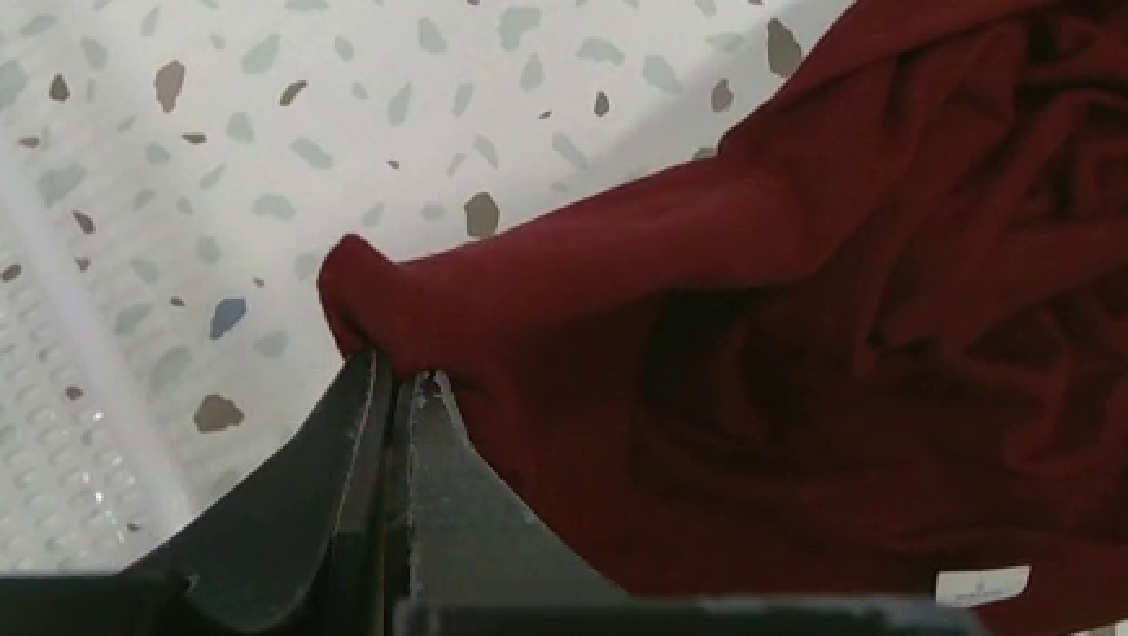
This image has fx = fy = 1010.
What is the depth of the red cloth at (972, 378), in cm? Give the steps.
True size ≈ 22.1 cm
Opposite edges: (807, 60), (1099, 622)
Size in pixels = sqrt((1099 - 807)^2 + (622 - 60)^2) = 633 px
Distance from the camera = focal length * true size / size in pixels = 1010 * 22.1 / 633 = 35.3 cm
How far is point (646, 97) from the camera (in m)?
0.41
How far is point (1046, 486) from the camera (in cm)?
35.2
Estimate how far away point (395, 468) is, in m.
0.10
